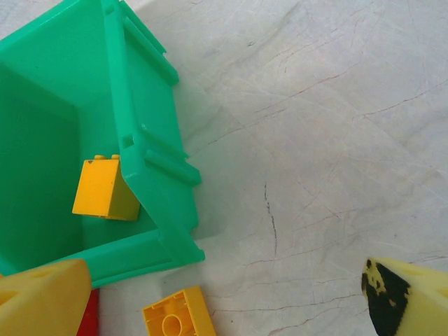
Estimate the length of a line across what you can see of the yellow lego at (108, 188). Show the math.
Real size ≈ 4.4 cm
Opposite edges: (104, 217), (114, 155)
Size in the image = √((114 − 104)² + (217 − 155)²) = 63 px
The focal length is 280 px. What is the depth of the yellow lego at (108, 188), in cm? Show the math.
Depth = focal length × real size / size in the image = 280 × 4.4 / 63 = 19.6 cm
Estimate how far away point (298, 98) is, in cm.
18.5
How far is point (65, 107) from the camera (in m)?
0.247
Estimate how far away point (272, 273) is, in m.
0.163
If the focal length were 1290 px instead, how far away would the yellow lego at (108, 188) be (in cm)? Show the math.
Depth = focal length × real size / size in the image = 1290 × 4.4 / 63 = 90.1 cm
